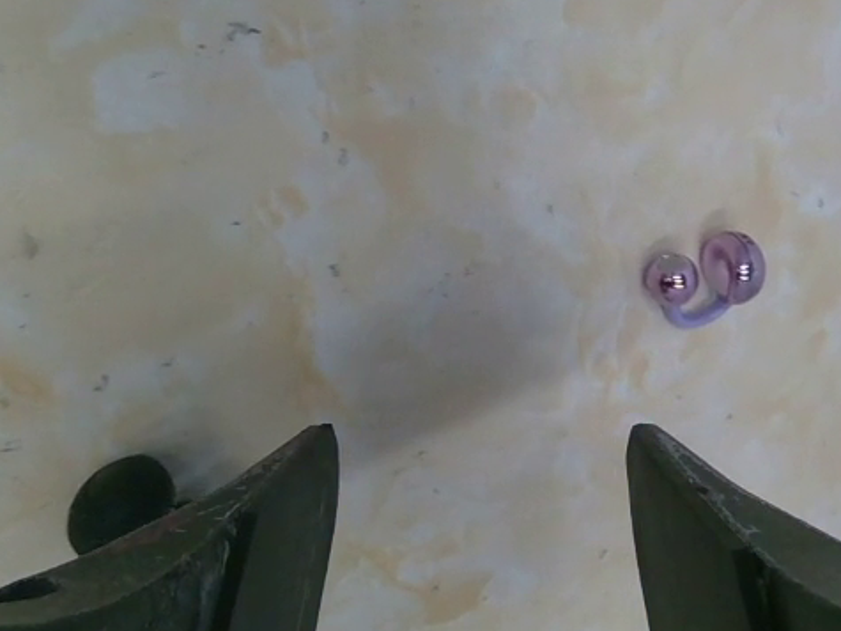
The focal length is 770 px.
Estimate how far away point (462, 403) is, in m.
0.178
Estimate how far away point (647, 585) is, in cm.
12.9
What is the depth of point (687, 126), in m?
0.185
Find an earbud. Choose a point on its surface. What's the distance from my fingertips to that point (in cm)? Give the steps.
Where the fingertips would meet: at (482, 439), depth ≈ 14.9 cm
Earbud: at (730, 252), depth ≈ 19.0 cm
Ahead = object depth - fingertip depth = 19.0 - 14.9 = 4.1 cm
Right of the fingertips ≈ 6.0 cm
Down from the fingertips ≈ -4.0 cm
Total distance = sqrt(ahead^2 + right^2 + down^2) = sqrt(4.1^2 + 6.0^2 + (-4.0)^2) = 8.3 cm
